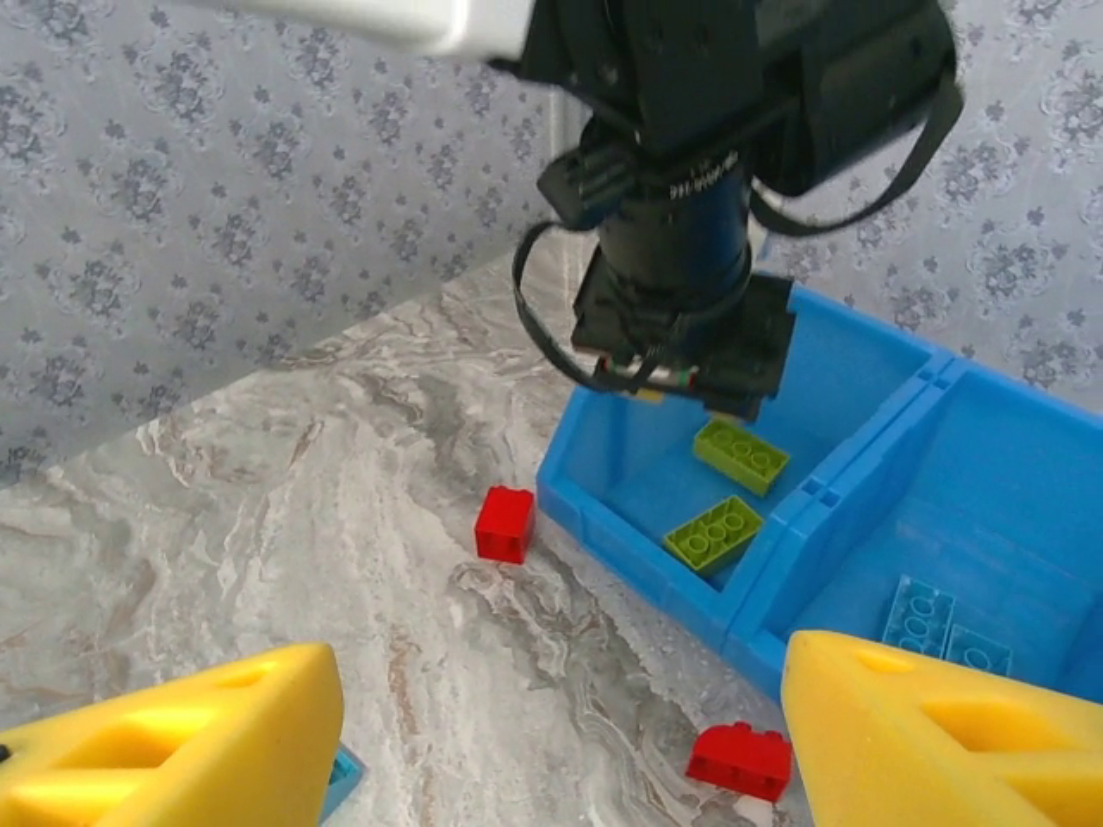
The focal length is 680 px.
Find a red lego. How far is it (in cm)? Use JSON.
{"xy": [748, 762], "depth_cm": 32.8}
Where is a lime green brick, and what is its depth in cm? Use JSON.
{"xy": [726, 447], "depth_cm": 49.9}
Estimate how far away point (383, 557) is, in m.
0.459
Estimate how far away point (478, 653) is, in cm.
40.5
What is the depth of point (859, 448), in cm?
37.4
